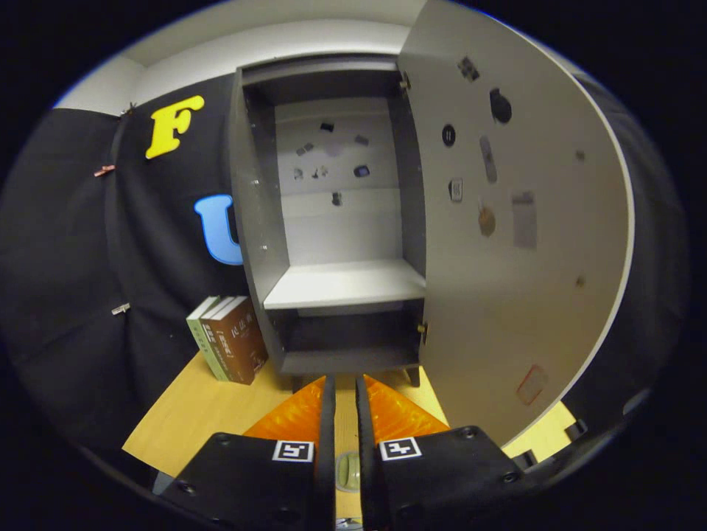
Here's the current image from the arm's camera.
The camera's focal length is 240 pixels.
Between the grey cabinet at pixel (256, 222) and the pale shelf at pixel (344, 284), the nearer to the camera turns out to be the grey cabinet.
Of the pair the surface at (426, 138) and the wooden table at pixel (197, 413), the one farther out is the wooden table at pixel (197, 413).
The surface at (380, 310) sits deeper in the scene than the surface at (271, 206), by 23.0 cm.
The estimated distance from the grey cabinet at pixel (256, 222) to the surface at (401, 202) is 39.7 cm.
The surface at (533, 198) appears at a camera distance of 14.7 cm.
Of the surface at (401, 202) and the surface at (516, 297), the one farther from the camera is the surface at (401, 202).
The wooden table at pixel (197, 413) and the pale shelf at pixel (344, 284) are 58.2 cm apart.
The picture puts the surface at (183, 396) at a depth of 48.4 cm.
